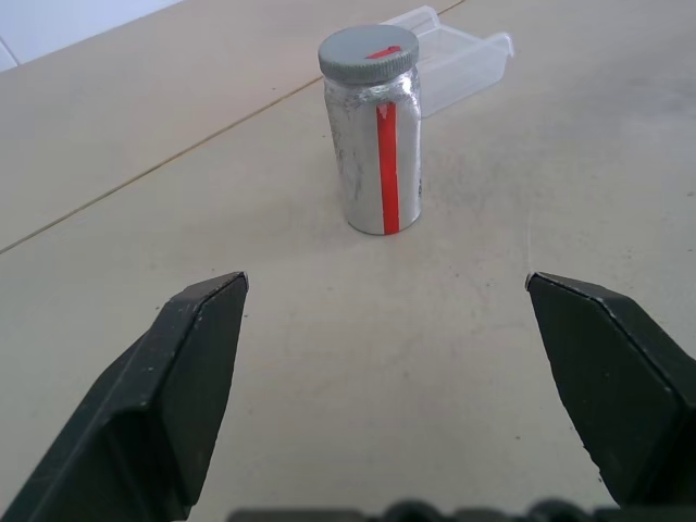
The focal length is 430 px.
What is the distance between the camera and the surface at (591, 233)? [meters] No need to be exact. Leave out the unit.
0.24

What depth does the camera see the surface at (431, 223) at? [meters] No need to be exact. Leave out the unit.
0.26

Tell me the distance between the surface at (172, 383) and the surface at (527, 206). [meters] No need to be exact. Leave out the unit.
0.25

